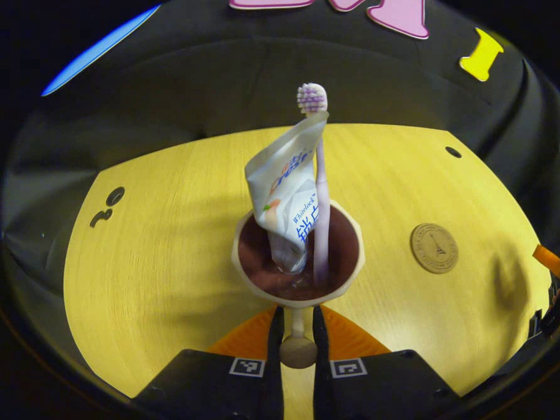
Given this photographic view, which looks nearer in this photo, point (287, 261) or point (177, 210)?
point (287, 261)

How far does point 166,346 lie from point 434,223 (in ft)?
1.428

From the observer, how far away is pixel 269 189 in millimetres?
80

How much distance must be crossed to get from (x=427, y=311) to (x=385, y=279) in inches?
3.22

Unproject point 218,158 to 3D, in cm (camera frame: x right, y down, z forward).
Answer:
(-11.9, -11.2, 36.2)

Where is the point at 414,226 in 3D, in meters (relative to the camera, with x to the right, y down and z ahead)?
(0.198, 0.026, 0.251)

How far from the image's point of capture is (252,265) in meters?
0.112

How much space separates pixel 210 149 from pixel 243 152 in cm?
7.5

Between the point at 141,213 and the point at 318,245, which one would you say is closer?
the point at 318,245

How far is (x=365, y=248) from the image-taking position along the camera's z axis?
0.238 meters

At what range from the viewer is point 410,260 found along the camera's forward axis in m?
0.220

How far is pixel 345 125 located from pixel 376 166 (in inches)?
6.27

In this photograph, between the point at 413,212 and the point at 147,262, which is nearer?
the point at 147,262

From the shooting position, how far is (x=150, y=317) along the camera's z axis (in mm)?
187

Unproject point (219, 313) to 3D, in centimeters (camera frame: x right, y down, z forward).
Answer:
(-7.3, 13.2, 19.6)

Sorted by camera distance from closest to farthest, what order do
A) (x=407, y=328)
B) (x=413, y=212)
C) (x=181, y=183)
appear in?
1. (x=407, y=328)
2. (x=413, y=212)
3. (x=181, y=183)

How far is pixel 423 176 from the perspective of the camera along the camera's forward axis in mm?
316

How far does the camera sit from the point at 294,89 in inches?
12.10

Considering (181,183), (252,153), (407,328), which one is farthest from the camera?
(252,153)

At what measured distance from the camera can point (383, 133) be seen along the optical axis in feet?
1.324

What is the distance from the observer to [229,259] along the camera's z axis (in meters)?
0.239

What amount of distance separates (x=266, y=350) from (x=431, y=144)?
577mm

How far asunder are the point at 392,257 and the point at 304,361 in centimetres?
20.0
